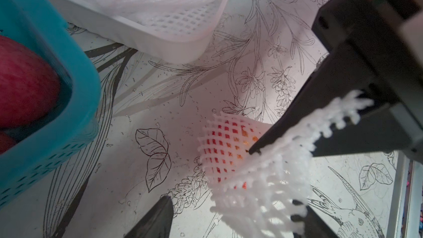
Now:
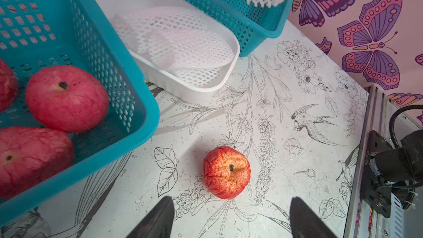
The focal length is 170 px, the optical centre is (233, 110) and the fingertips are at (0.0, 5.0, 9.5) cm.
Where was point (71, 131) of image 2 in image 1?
[3, 126]
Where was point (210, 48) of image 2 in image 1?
out of view
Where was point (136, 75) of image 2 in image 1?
[48, 19]
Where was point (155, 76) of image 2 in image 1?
[116, 30]
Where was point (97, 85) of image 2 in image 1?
[17, 52]
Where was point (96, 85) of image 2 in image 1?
[12, 52]
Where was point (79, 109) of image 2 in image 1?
out of view
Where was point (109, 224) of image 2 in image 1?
[89, 233]
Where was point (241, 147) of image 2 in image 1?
[252, 114]
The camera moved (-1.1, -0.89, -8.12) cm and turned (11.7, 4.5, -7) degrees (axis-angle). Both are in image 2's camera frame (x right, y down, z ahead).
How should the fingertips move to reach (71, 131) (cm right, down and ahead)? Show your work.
Same point in image 1: (3, 126)
Lens distortion: small
Corrected for the turn = (3, 126) rotated by (-11.7, -4.5, 7) degrees = (-49, 132)
Shift in x = -49 − 71 = -120 px
Pixels from centre = -49 − 233 = -282 px
Depth = (focal length × move right − pixels from centre × move ahead) ÷ shift = (170 × (-1.1) − (-282) × (-8.12)) ÷ (-120) = (-187 − 2289.84) ÷ (-120) = -2476.84 ÷ (-120) = 20.6 cm
Right of the camera ≈ -19.7 cm
Down from the camera ≈ 2.3 cm
From the fingertips = (right, down, depth) − fingertips = (-19.7, 2.3, 20.6) − (0.0, 5.0, 9.5) = (-19.7, -2.7, 11.1) cm
Between the fingers? no
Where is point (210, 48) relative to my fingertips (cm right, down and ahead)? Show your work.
Same point in image 1: out of view, so can't triangulate
Depth by eye ≈ 27.9 cm
Right of the camera ≈ -3.8 cm
Down from the camera ≈ -9.5 cm
From the fingertips = (right, down, depth) − fingertips = (-3.8, -9.5, 27.9) − (0.0, 5.0, 9.5) = (-3.8, -14.5, 18.4) cm
Between the fingers? no
